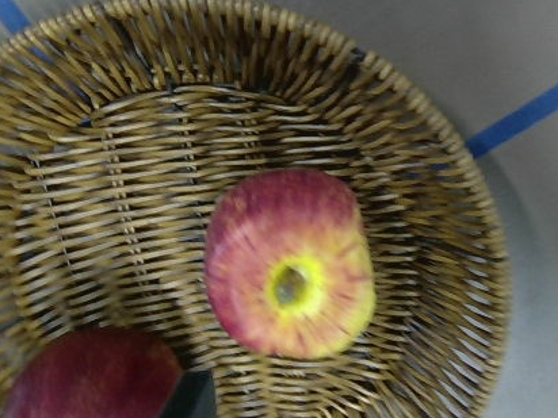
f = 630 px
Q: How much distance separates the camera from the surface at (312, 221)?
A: It's 235 mm away.
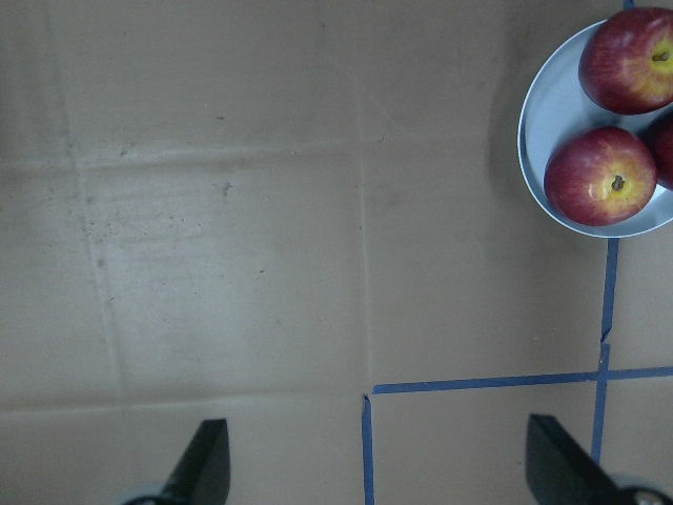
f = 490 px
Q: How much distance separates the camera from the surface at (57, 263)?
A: It's 449 mm away.
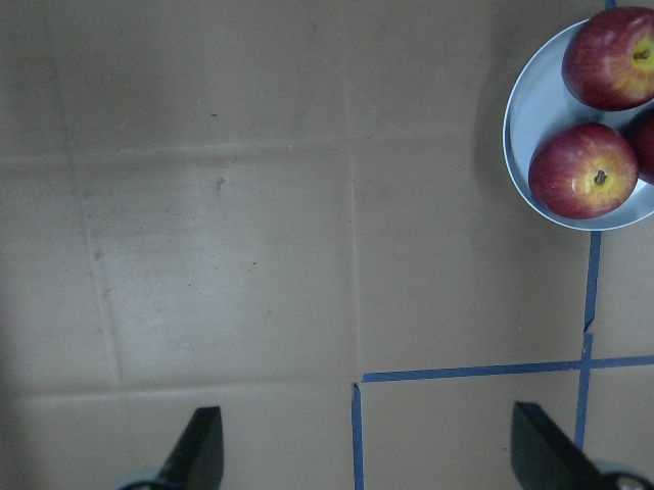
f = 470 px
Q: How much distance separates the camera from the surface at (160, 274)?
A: It's 455 mm away.
